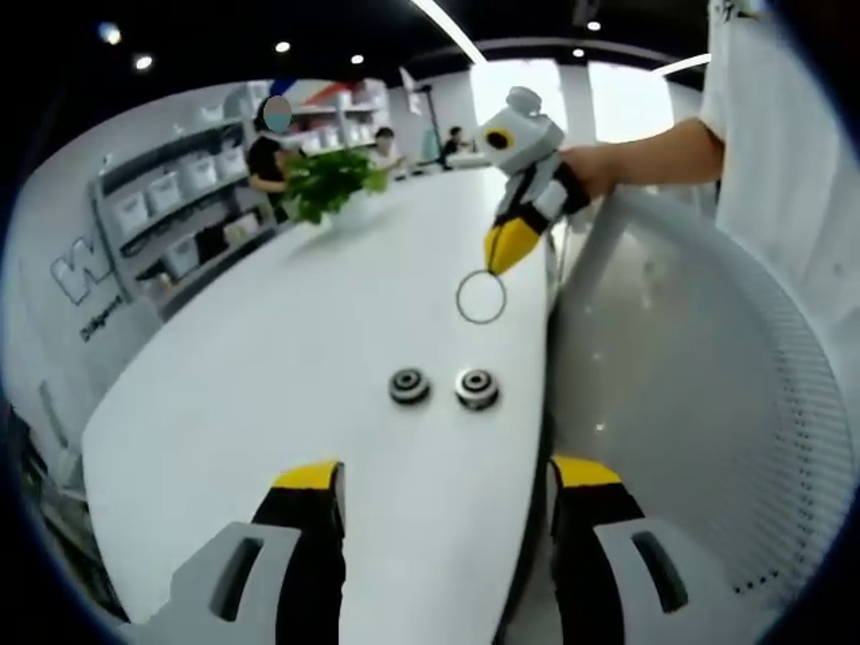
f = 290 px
**Looking at a see-through print of this image from the printed side, is the plant seen at column 320, row 180 to the left or right of the small round metal wheel seen at column 476, row 389?**
left

**If the image is revealed gradually from the bottom up, which of the small round metal wheel seen at column 476, row 389 or the plant seen at column 320, row 180 appears first?**
the small round metal wheel

**If this photo were flipped horizontally, which side of the small round metal wheel seen at column 476, row 389 would the plant seen at column 320, row 180 appear on, right or left?**
right

**A robot reported the plant seen at column 320, row 180 as the less distant object compared with the small round metal wheel seen at column 476, row 389. Was that report accurate?**
no

